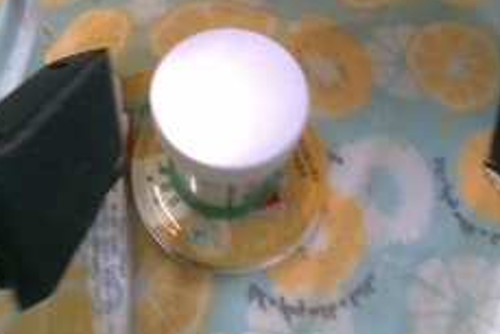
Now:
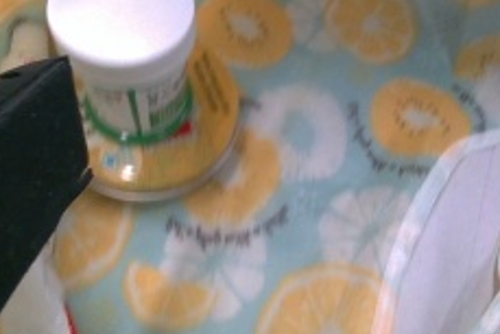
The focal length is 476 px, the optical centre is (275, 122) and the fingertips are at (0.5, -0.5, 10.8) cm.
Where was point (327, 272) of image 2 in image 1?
out of view
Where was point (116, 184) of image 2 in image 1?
[202, 255]
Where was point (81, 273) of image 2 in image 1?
out of view
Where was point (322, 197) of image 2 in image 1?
[408, 263]
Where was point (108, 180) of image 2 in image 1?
[193, 251]
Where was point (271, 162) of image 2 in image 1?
[356, 225]
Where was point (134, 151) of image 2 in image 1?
[221, 224]
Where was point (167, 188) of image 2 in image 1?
[255, 263]
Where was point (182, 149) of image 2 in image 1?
[270, 221]
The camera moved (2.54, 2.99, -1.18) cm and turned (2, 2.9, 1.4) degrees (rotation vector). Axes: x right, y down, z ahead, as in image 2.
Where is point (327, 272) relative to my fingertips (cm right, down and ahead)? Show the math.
Match in image 1: out of view, so can't triangulate
Estimated depth ≈ 18.3 cm
Right of the camera = (x − centre x) × depth / focal length = (327 − 275) × 18.3 / 476 = 2.0 cm
Down from the camera = (y − centre y) × depth / focal length = (272 − 122) × 18.3 / 476 = 5.8 cm
Offset = (right, down, depth) − fingertips = (2.0, 5.8, 18.3) − (0.5, -0.5, 10.8) = (1.5, 6.3, 7.5) cm
Is that point where the fingertips would close? no
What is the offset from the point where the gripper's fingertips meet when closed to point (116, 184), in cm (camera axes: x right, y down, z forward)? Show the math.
Match in image 1: (202, 255)
Lens distortion: small
Corrected for the turn = (202, 255) rotated by (-2, -2.9, -1.4) degrees = (180, 276)
Disparity in y = 276 − 184 = 92 px
Pixels from centre = 276 − 122 = 154 px
Depth = (focal length × move down − pixels from centre × move ahead) / disparity = (476 × 2.99 − 154 × (-1.18)) / 92 = (1423.24 − (-181.72)) / 92 = 1604.96 / 92 = 17.4 cm
Right of the camera = (x − centre x) × depth / focal length = (116 − 275) × 17.4 / 476 = -5.8 cm
Down from the camera = (y − centre y) × depth / focal length = (184 − 122) × 17.4 / 476 = 2.3 cm
Offset = (right, down, depth) − fingertips = (-5.8, 2.3, 17.4) − (0.5, -0.5, 10.8) = (-6.3, 2.8, 6.6) cm
Is that point where the fingertips would close? no
